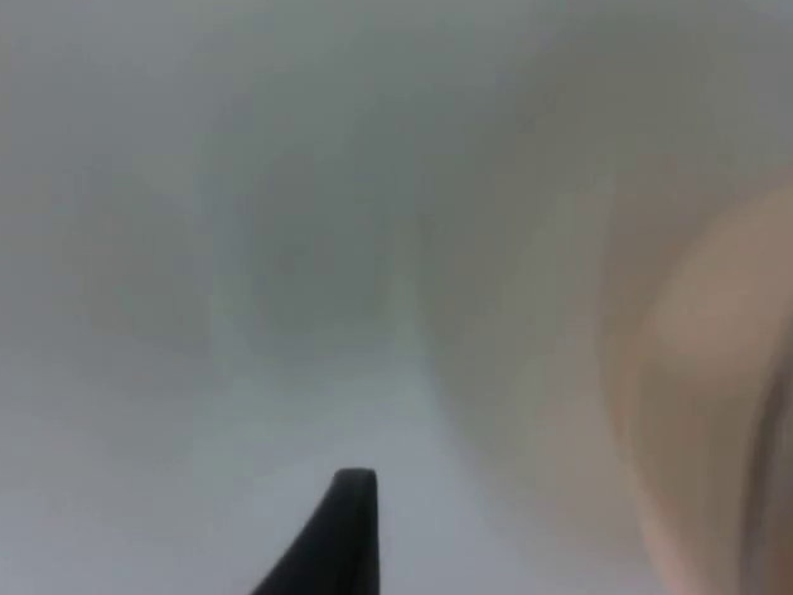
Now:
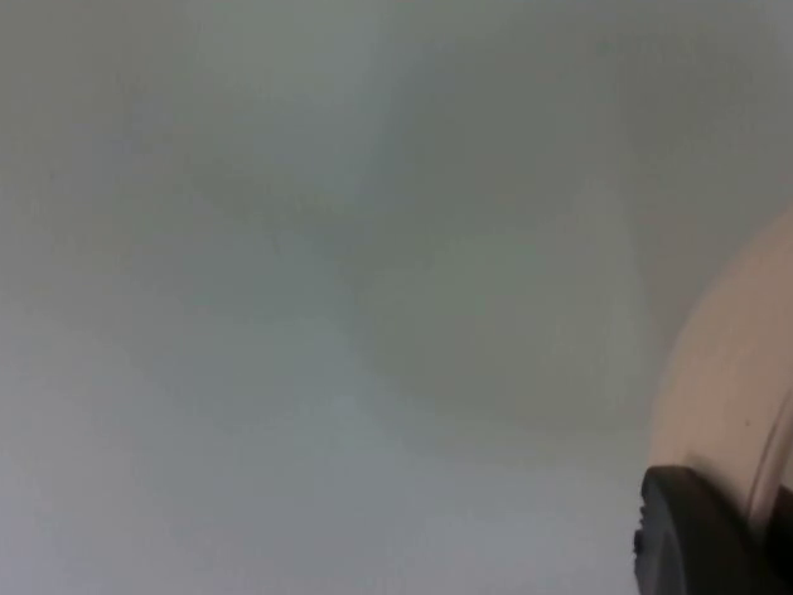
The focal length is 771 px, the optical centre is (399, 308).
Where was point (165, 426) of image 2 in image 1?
out of view
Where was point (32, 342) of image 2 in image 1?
out of view
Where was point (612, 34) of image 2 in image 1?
out of view
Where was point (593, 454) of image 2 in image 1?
out of view
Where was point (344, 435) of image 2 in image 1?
out of view
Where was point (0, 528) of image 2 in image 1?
out of view
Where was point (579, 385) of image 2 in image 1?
out of view
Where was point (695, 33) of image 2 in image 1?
out of view
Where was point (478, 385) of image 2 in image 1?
out of view
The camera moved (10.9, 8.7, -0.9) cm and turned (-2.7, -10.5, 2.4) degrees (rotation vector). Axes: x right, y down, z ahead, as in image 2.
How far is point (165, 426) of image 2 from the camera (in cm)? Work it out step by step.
In image 1: out of view, so can't triangulate
Estimated depth ≈ 20.4 cm
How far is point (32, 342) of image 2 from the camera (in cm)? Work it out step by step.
In image 1: out of view, so can't triangulate
Estimated depth ≈ 19.3 cm
